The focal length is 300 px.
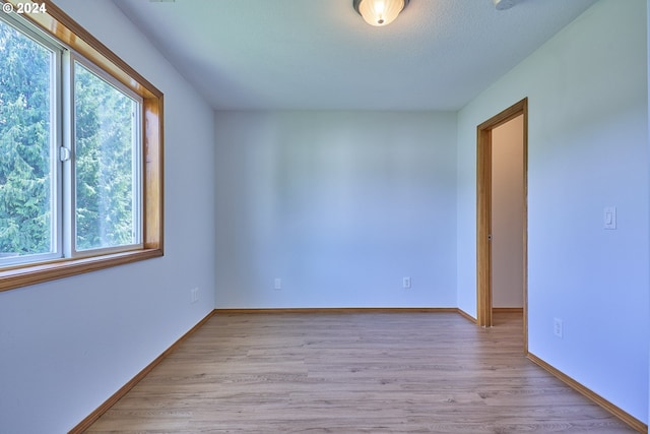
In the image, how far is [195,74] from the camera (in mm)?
2656

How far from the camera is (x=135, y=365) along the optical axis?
200cm

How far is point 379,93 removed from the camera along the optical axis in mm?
3016

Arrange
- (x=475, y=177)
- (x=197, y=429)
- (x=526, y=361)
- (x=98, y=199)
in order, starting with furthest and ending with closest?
(x=475, y=177) > (x=526, y=361) > (x=98, y=199) > (x=197, y=429)

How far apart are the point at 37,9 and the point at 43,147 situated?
0.62 meters

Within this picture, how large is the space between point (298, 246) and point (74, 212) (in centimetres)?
223

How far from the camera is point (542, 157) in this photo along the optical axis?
7.36ft

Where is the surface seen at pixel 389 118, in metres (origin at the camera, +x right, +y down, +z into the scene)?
(0.78, -1.19, 3.60)

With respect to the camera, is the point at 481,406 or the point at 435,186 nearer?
the point at 481,406

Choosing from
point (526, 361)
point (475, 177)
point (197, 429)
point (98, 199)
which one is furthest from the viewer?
point (475, 177)

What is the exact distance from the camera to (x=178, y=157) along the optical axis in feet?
8.72

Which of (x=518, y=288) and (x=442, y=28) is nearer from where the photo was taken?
(x=442, y=28)

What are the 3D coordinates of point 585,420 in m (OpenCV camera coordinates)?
(1.45, 1.13, 1.66)

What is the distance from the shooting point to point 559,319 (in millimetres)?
2076

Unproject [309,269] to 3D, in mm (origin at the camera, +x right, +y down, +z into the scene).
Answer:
(-189, 635, 3576)

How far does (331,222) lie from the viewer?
11.7ft

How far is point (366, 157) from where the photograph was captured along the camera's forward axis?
3590 millimetres

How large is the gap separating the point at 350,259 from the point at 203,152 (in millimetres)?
2059

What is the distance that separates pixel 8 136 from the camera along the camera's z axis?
4.39 ft

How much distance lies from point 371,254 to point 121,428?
268 cm

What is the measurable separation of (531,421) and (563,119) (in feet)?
6.27

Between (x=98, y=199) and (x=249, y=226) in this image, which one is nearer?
(x=98, y=199)

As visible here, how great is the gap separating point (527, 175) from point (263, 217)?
2.66 m
